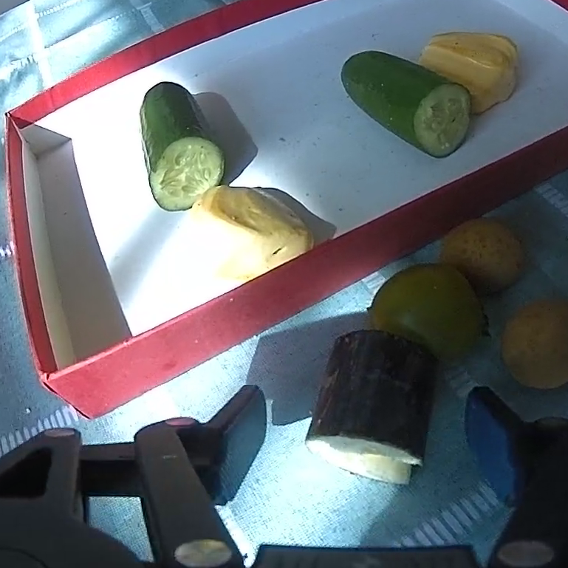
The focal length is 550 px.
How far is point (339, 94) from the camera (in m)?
0.28
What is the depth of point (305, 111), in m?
0.27
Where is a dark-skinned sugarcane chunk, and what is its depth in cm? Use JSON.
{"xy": [373, 408], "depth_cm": 14.2}
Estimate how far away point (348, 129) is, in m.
0.26
